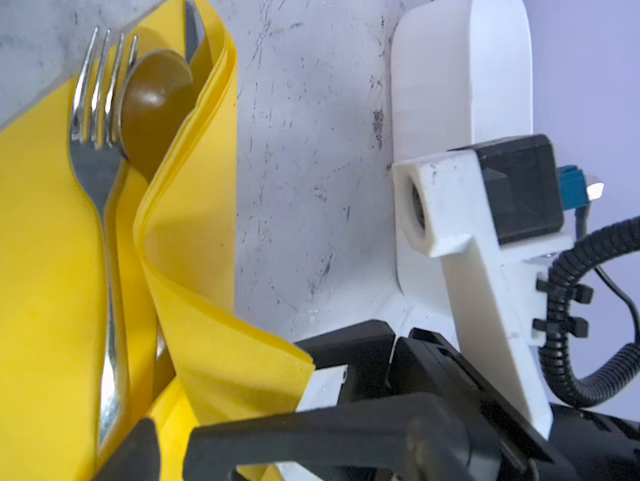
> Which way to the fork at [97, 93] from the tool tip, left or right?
left
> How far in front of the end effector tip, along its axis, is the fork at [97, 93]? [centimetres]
10.2
